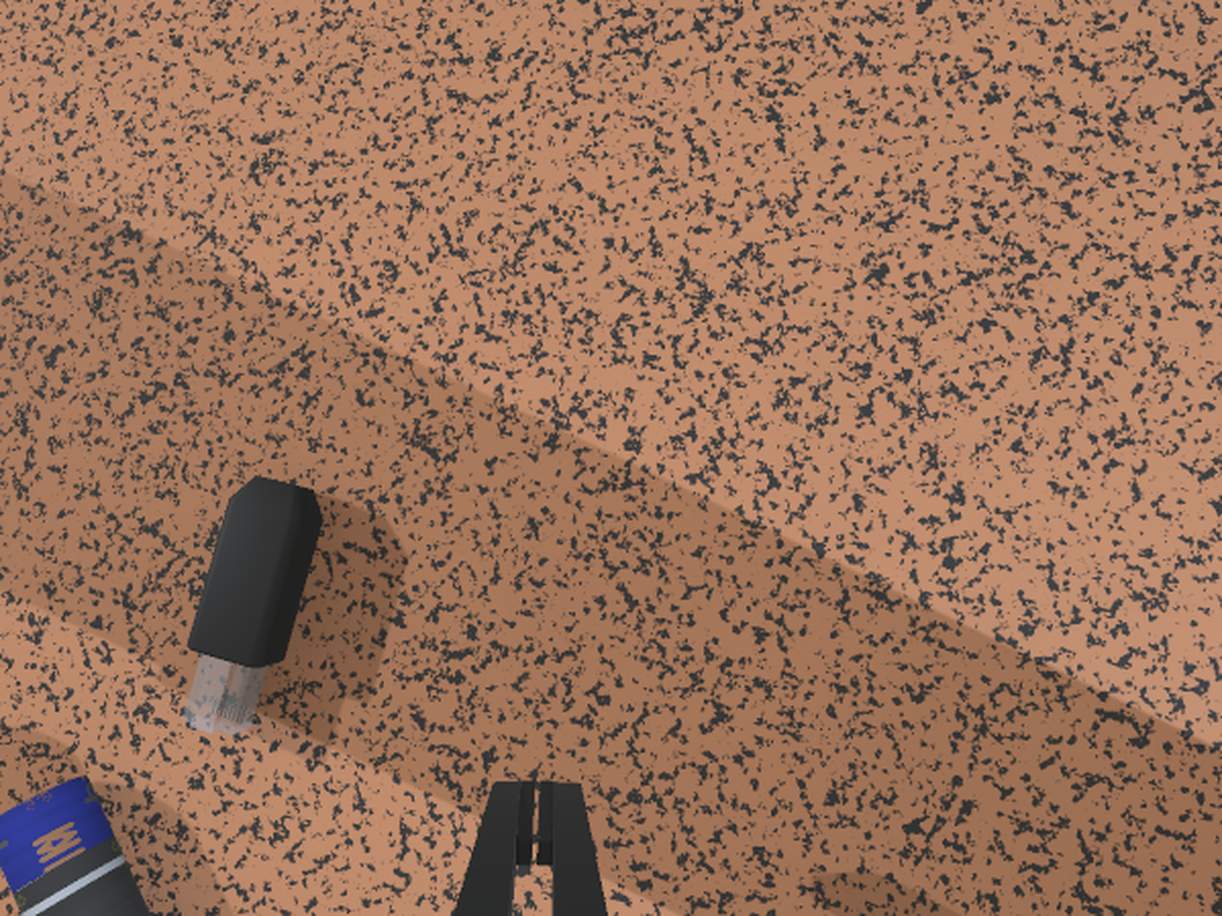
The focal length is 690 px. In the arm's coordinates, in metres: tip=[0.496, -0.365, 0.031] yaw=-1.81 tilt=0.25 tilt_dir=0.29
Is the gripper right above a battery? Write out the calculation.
Battery: at (76, 888)
Where the gripper would land: (559, 743)
Gap right in the image ≈ -0.094 m
Gap up in the image ≈ -0.028 m
Image right, in the arm's axes = (cos(yaw), sin(yaw)) = (cos(-1.81), sin(-1.81)) = (-0.237, -0.972)
Image up, in the arm's axes = (-sin(yaw), cos(yaw)) = (0.972, -0.237)
Move = gap right · image right + gap up · image up = -0.094 · (-0.237, -0.972) + (-0.028) · (0.972, -0.237) = (-0.005, 0.098) m
Target = tip + move = (0.496, -0.365) + (-0.005, 0.098) = (0.491, -0.267) m
Distance to move = √((-0.005)² + 0.098²) = 0.098 m
Lined up (within 0.02 m)? 0.098 ≥ 0.02, so no
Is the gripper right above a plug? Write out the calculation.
Plug: at (249, 600)
Where the gripper would land: (559, 743)
Gap right in the image ≈ -0.064 m
Gap up in the image ≈ 0.029 m
Image right, in the arm's axes = (cos(yaw), sin(yaw)) = (cos(-1.81), sin(-1.81)) = (-0.237, -0.972)
Image up, in the arm's axes = (-sin(yaw), cos(yaw)) = (0.972, -0.237)
Move = gap right · image right + gap up · image up = -0.064 · (-0.237, -0.972) + 0.029 · (0.972, -0.237) = (0.043, 0.055) m
Target = tip + move = (0.496, -0.365) + (0.043, 0.055) = (0.539, -0.310) m
Distance to move = √(0.043² + 0.055²) = 0.070 m
Lined up (within 0.02 m)? 0.070 ≥ 0.02, so no
